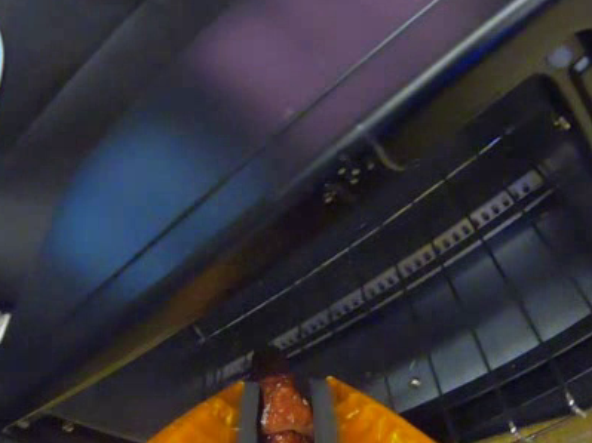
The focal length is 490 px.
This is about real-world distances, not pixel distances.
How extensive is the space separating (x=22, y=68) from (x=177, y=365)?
50.0cm

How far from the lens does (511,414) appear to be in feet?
0.62

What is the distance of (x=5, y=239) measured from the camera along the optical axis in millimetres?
674

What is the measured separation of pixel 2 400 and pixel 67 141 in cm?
52.5

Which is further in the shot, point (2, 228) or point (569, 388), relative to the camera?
point (2, 228)

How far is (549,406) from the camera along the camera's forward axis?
0.583 feet

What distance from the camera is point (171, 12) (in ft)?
1.70

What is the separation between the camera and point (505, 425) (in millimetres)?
189

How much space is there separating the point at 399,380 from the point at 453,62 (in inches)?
8.36

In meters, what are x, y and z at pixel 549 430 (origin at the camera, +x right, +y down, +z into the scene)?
(0.110, 0.106, 0.172)

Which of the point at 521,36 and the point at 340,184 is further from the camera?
the point at 340,184

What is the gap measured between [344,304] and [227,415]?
7.06 inches

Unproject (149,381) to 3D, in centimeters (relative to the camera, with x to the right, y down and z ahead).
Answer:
(-7.6, 9.8, 23.6)

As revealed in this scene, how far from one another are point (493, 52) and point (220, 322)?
10.49 inches

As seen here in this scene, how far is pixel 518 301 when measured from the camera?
216 mm

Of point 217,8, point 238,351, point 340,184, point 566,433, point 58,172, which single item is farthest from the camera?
point 58,172

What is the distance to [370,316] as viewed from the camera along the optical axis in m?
0.28

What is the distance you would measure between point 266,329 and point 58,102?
46.6 cm

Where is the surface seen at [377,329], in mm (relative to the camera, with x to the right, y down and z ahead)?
(47, 72, 271)

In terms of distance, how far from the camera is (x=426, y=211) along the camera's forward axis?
269mm

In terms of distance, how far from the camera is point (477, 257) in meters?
0.24

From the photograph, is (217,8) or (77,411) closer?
(77,411)

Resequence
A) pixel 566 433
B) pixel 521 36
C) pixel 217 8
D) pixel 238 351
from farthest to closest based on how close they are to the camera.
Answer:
pixel 217 8 > pixel 238 351 > pixel 566 433 > pixel 521 36
